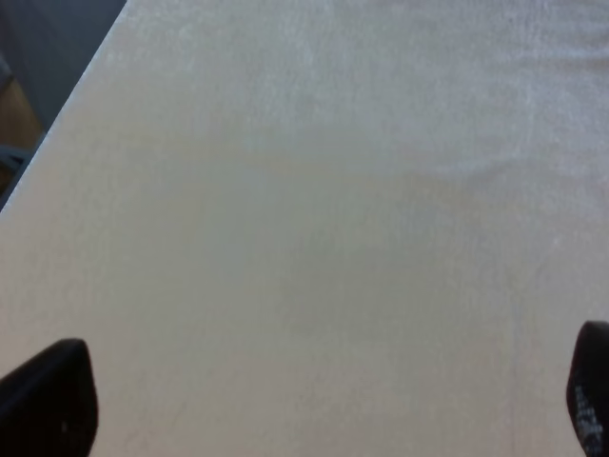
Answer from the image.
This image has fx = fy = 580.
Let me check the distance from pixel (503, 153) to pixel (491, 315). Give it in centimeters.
14.3 centimeters
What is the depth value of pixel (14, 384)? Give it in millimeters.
102 millimeters
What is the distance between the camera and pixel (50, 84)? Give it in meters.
1.002 meters
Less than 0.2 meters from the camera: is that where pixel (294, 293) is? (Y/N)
N
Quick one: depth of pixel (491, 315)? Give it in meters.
0.364 meters
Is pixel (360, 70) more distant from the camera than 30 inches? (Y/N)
N
